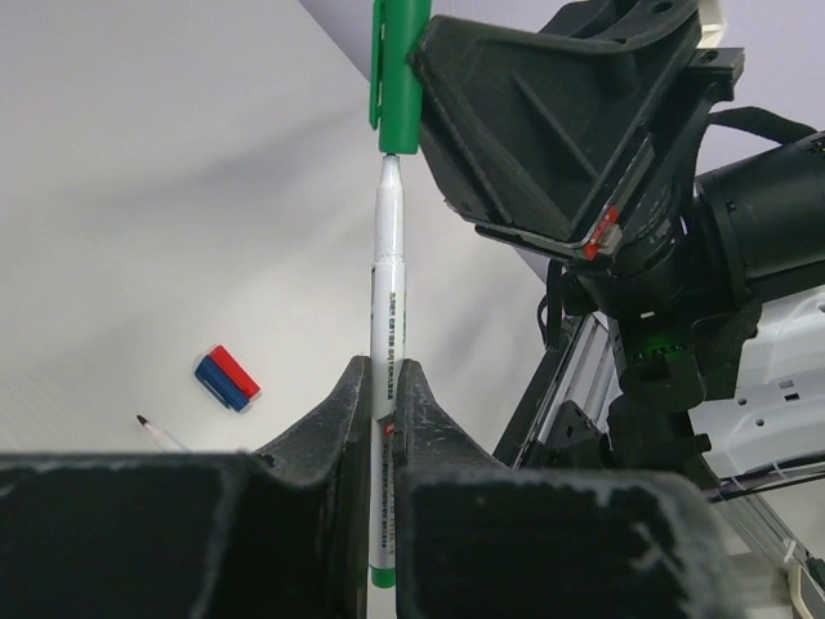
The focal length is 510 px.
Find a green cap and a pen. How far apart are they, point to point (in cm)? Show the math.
Green cap: pixel (397, 65), depth ≈ 12.9 cm
Pen: pixel (387, 258), depth ≈ 13.7 cm
Difference in the image plane ≈ 4.9 cm
Depth difference = 13.7 - 12.9 = 0.8 cm
Distance = √(difference in the image plane² + depth difference²) = √(4.9² + 0.8²) = 5.0 cm
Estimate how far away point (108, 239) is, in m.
0.333
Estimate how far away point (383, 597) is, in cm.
32.6
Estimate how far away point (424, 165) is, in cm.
63.6
